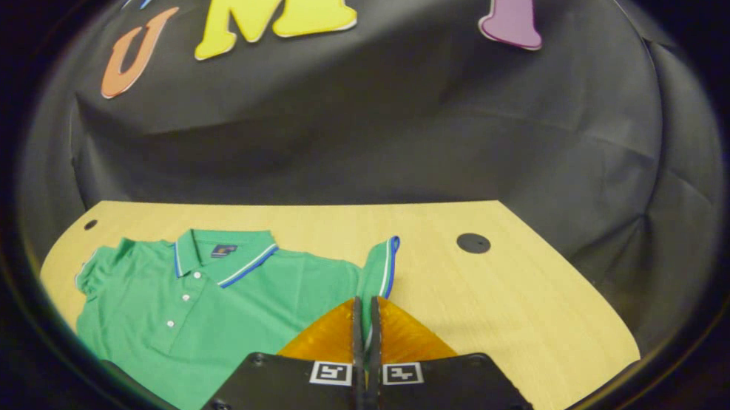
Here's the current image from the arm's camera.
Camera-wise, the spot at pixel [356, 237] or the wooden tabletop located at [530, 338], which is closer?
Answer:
The wooden tabletop located at [530, 338].
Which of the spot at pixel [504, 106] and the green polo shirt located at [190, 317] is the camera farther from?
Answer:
The spot at pixel [504, 106].
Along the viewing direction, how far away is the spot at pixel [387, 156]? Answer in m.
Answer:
0.421 m.
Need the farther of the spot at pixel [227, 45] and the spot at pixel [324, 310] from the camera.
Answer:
The spot at pixel [227, 45].
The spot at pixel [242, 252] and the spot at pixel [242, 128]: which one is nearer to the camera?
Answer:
The spot at pixel [242, 252].
